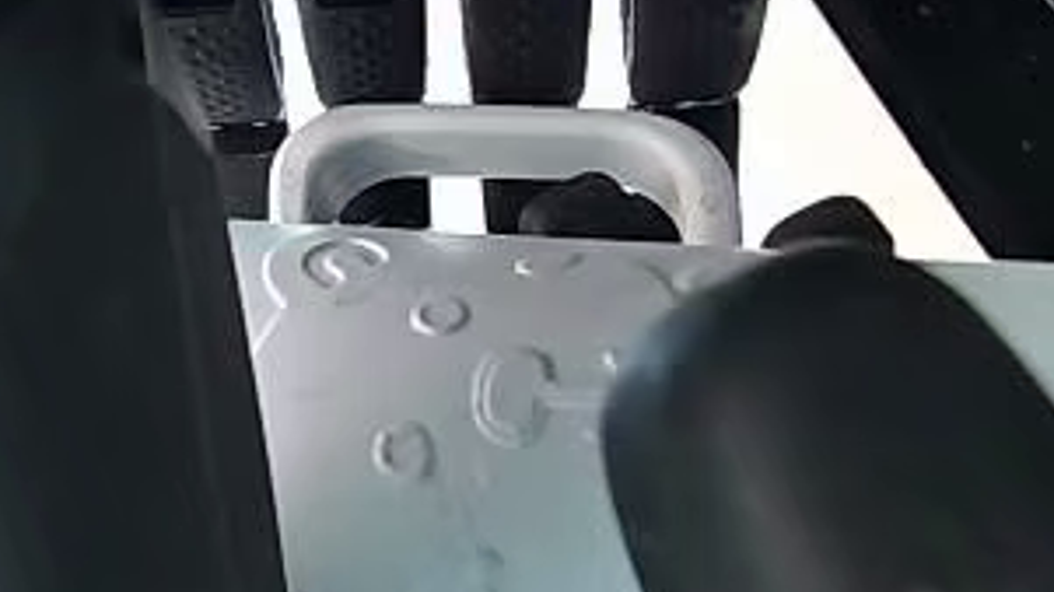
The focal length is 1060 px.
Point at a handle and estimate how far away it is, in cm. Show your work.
Pixel: (348, 148)
Edge pixels: (279, 157), (733, 181)
Span in the image = sqrt((733 - 279)^2 + (181 - 157)^2) = 455 px
Real span ≈ 5.6 cm
Depth = focal length * real span / span in the image = 1060 * 5.6 / 455 = 13.0 cm
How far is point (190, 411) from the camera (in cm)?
5.8
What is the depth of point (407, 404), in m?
0.086
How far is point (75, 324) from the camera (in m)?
0.051
